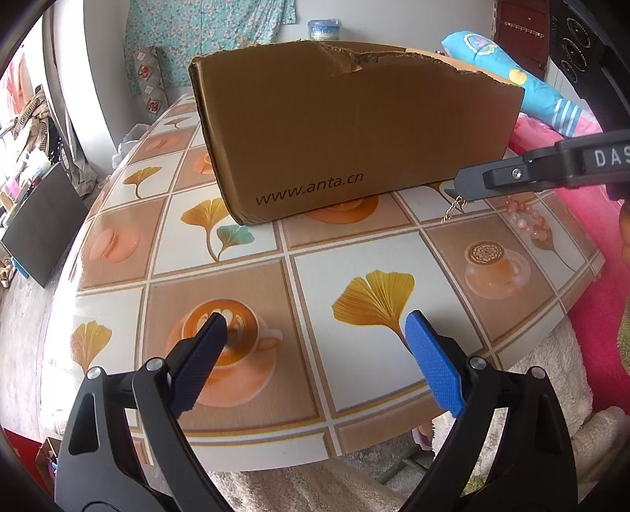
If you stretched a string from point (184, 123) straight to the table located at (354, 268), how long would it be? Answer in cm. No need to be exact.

38 cm or so.

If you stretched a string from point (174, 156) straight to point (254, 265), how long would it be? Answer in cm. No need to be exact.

21 cm or so.

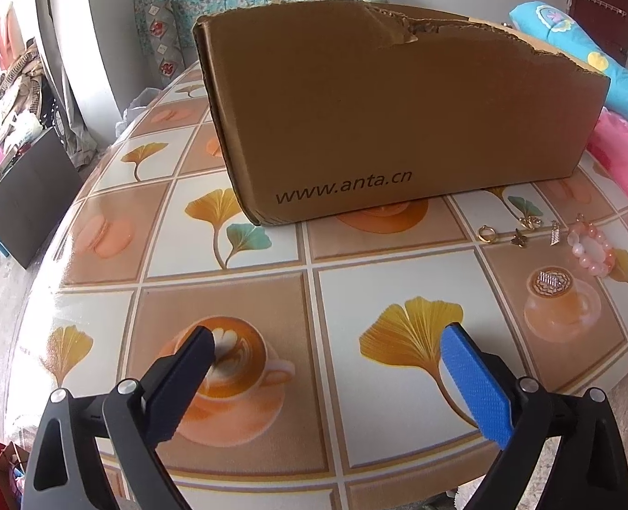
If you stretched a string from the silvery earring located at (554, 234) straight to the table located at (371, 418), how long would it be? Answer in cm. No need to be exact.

17 cm or so.

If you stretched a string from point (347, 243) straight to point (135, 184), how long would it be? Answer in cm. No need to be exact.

18 cm or so.

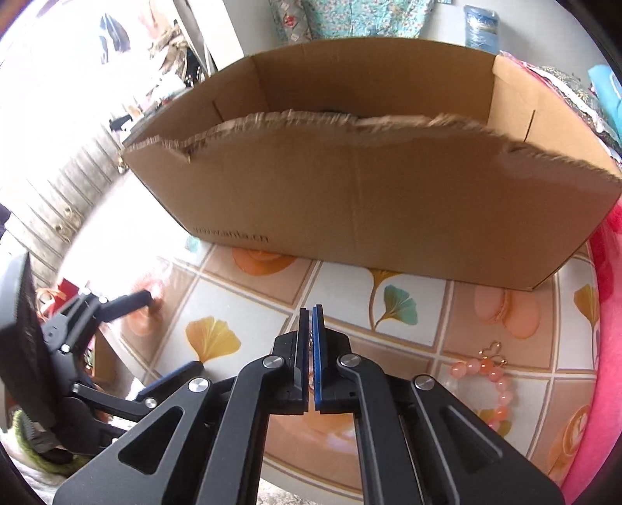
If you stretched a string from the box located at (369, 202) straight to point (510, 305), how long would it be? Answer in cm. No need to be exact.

13 cm or so.

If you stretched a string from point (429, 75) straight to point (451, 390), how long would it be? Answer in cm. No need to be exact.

29 cm or so.

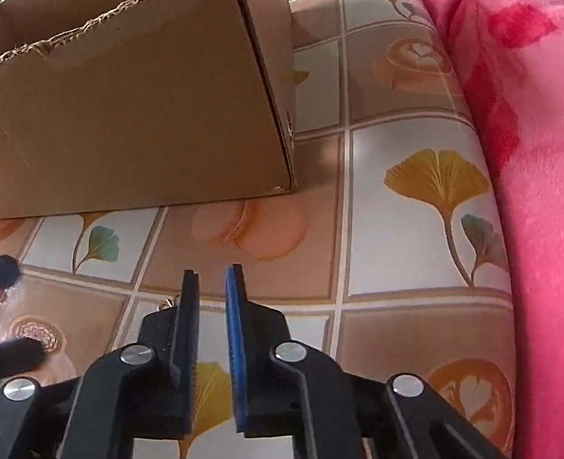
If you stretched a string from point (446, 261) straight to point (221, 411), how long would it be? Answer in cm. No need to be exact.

10 cm or so.

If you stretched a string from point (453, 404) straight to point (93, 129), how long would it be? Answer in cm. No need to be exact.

18 cm or so.

